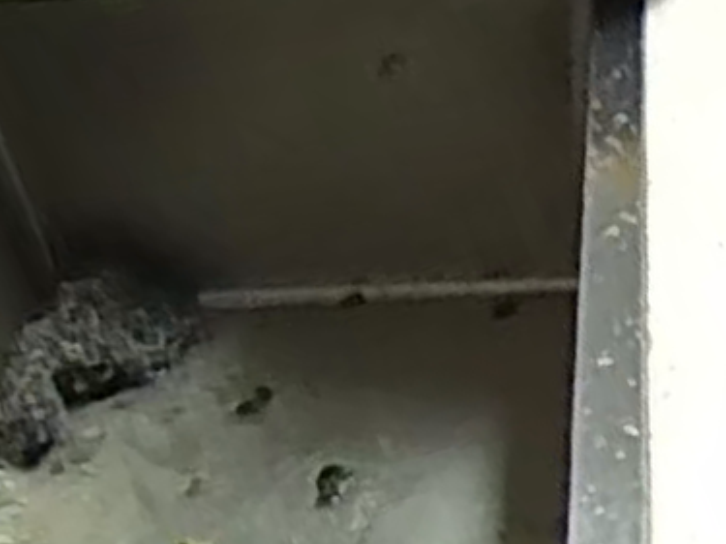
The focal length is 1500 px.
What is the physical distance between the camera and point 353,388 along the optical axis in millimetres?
807

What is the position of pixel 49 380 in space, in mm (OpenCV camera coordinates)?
(-165, 58, 816)

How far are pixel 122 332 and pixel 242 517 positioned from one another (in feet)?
0.49

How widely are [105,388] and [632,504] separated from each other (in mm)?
432

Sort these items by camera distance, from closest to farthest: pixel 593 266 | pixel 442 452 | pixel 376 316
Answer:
1. pixel 593 266
2. pixel 442 452
3. pixel 376 316

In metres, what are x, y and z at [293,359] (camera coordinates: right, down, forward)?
(-0.038, 0.048, 0.830)

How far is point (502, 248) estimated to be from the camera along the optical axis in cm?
97.2

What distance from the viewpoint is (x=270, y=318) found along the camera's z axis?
85.4cm

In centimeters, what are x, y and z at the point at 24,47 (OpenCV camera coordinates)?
(-17.3, -11.5, 80.7)

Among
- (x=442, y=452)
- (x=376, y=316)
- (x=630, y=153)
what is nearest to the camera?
(x=630, y=153)

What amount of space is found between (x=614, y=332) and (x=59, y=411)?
38.9 centimetres

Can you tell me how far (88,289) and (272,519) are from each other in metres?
0.19

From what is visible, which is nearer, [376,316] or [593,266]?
[593,266]

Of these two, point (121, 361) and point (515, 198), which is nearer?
point (121, 361)

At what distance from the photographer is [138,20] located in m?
0.79

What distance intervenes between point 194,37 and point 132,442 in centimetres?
21.4

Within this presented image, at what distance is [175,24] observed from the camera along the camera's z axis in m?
0.79

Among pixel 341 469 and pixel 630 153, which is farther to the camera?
pixel 341 469

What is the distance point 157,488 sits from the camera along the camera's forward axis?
30.48 inches

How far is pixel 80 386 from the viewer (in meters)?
0.82

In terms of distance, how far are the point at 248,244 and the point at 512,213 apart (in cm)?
16.6

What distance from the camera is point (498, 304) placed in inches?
32.72

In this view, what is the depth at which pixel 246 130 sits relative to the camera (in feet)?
2.88
